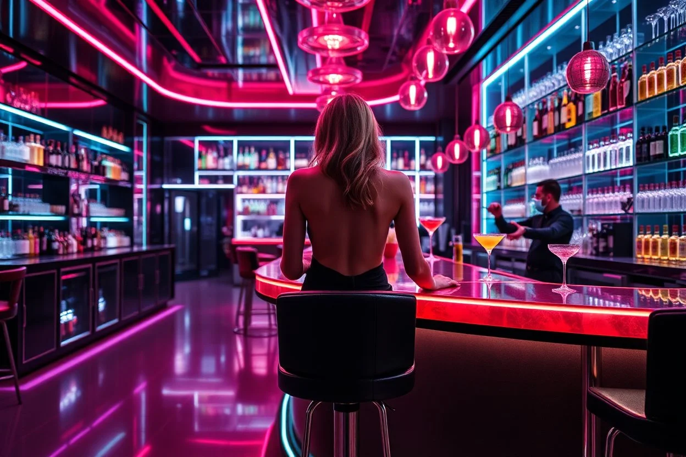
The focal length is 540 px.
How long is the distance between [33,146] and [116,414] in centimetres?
311

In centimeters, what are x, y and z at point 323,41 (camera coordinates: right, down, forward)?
(-14, -130, 373)

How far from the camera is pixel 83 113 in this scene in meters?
6.46

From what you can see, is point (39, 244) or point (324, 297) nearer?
point (324, 297)

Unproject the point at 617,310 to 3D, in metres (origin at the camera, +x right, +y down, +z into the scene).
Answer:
(0.83, 0.25, 1.63)

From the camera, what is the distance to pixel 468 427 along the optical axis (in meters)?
2.19

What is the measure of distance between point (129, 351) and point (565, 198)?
4.46m

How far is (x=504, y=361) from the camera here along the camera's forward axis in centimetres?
216

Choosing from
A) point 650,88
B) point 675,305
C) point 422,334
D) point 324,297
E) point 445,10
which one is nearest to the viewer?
point 324,297

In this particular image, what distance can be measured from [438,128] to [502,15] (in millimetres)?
4646

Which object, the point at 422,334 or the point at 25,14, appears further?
the point at 25,14

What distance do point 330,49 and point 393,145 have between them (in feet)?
21.0

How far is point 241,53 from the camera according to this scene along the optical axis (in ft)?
21.2

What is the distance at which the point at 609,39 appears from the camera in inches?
181

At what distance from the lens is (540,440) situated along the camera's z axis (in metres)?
2.08

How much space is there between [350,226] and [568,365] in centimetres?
107

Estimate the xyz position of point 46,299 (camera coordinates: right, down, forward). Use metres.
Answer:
(-2.51, 0.60, 4.55)

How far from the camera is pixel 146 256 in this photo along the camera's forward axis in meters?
6.92

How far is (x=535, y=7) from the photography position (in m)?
4.47

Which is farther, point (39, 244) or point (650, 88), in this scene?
point (39, 244)

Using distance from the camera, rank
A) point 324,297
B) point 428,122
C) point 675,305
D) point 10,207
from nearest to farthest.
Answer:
point 324,297
point 675,305
point 10,207
point 428,122

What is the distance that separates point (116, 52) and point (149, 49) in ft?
1.37

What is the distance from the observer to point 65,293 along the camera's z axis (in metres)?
4.93
